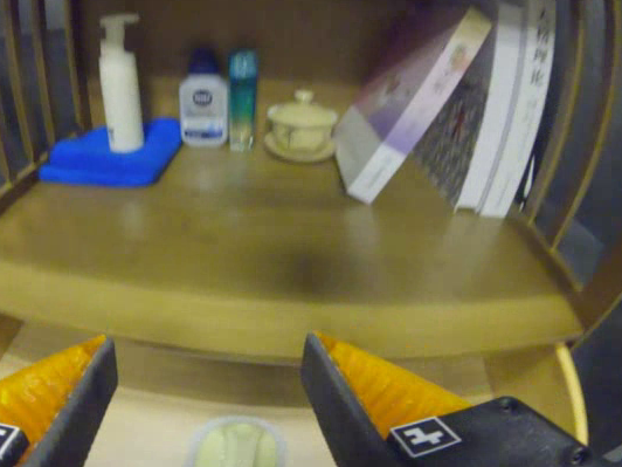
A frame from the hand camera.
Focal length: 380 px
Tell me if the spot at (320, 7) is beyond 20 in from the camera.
no
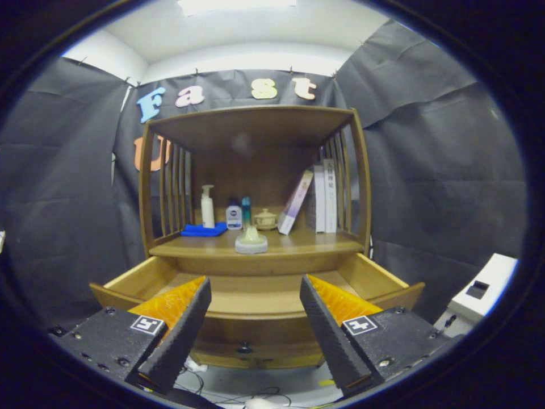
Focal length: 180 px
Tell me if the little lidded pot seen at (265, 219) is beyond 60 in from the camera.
no
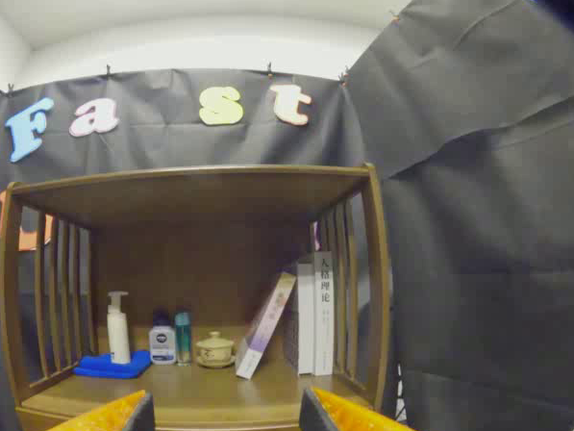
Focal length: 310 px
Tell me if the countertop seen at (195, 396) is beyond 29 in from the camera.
no
